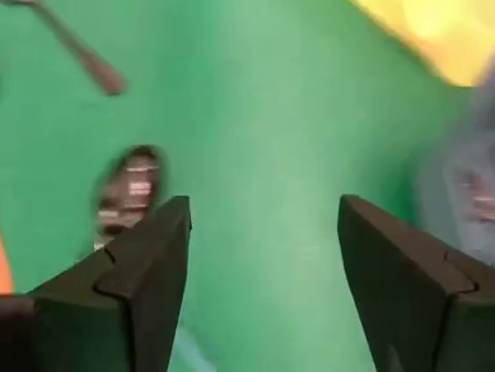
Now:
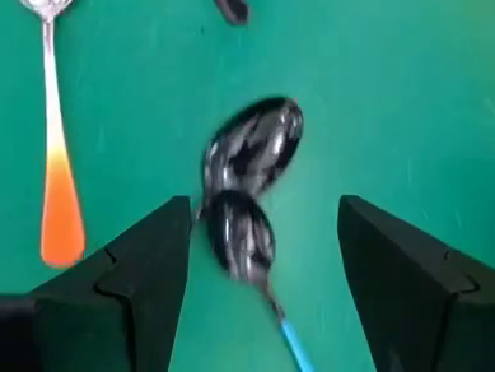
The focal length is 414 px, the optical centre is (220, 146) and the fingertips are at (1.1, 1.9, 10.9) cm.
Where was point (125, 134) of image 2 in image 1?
[33, 198]
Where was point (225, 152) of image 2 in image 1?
[109, 198]
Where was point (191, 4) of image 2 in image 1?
[76, 87]
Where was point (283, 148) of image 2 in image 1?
[148, 187]
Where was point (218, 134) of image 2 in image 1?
[104, 184]
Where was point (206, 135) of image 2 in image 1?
[98, 187]
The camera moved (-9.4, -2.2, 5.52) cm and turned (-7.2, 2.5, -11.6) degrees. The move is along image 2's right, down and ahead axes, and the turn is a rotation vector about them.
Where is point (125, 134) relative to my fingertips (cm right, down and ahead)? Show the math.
In image 1: (33, 198)
Lens distortion: small
Without the rotation = (33, 198) rotated by (7.2, -2.5, 11.6) degrees = (10, 105)
Shift in x = 10 - 125 = -115 px
Pixels from centre = 10 - 220 = -210 px
Depth = (focal length × move right - pixels from centre × move ahead) / shift = (414 × (-9.4) - (-210) × 5.52) / (-115) = (-3891.6 - (-1159.2)) / (-115) = -2732.4 / (-115) = 23.8 cm
Right of the camera = (x - centre x) × depth / focal length = (125 - 220) × 23.8 / 414 = -5.5 cm
Down from the camera = (y - centre y) × depth / focal length = (134 - 146) × 23.8 / 414 = -0.7 cm
Offset = (right, down, depth) - fingertips = (-5.5, -0.7, 23.8) - (1.1, 1.9, 10.9) = (-6.6, -2.6, 12.9) cm
Is that point where the fingertips would close? no
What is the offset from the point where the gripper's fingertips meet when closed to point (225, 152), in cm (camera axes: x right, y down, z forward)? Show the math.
In image 1: (109, 198)
Lens distortion: small
Without the rotation = (109, 198) rotated by (7.2, -2.5, 11.6) degrees = (87, 121)
Shift in x = 87 - 225 = -138 px
Pixels from centre = 87 - 220 = -133 px
Depth = (focal length × move right - pixels from centre × move ahead) / shift = (414 × (-9.4) - (-133) × 5.52) / (-138) = (-3891.6 - (-734.16)) / (-138) = -3157.44 / (-138) = 22.9 cm
Right of the camera = (x - centre x) × depth / focal length = (225 - 220) × 22.9 / 414 = 0.3 cm
Down from the camera = (y - centre y) × depth / focal length = (152 - 146) × 22.9 / 414 = 0.3 cm
Offset = (right, down, depth) - fingertips = (0.3, 0.3, 22.9) - (1.1, 1.9, 10.9) = (-0.8, -1.6, 12.0) cm
Is that point where the fingertips would close? no
